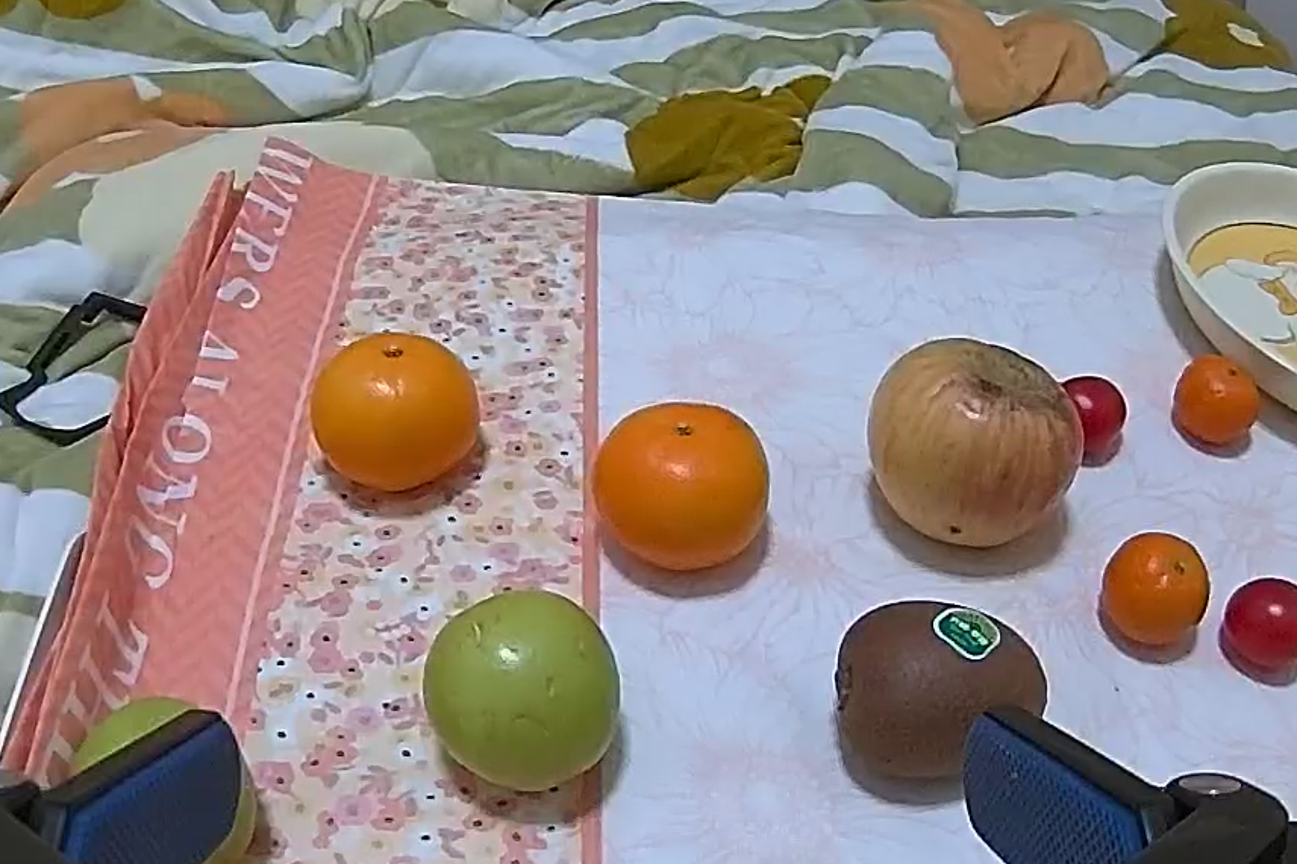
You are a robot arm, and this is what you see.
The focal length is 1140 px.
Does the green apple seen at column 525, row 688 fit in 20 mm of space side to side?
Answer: No.
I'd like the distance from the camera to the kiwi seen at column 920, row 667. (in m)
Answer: Approximately 0.299 m.
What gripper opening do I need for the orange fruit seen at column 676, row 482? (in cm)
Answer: Approximately 5.6 cm.
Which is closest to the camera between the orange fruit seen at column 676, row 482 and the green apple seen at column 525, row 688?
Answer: The green apple.
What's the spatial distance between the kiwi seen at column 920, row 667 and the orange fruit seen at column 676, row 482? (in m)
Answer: Approximately 0.097 m.
